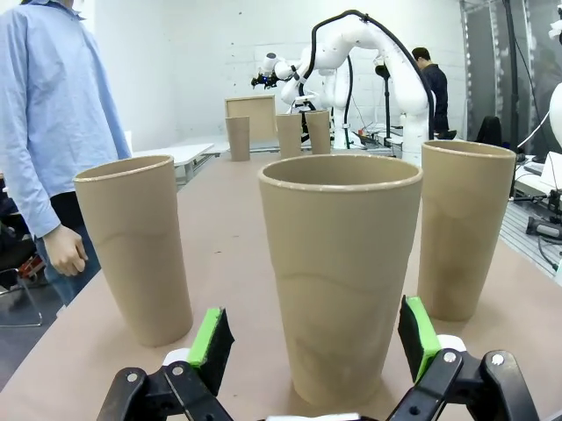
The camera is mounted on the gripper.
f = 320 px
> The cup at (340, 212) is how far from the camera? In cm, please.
13.3 cm.
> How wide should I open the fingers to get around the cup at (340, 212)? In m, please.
0.073 m.
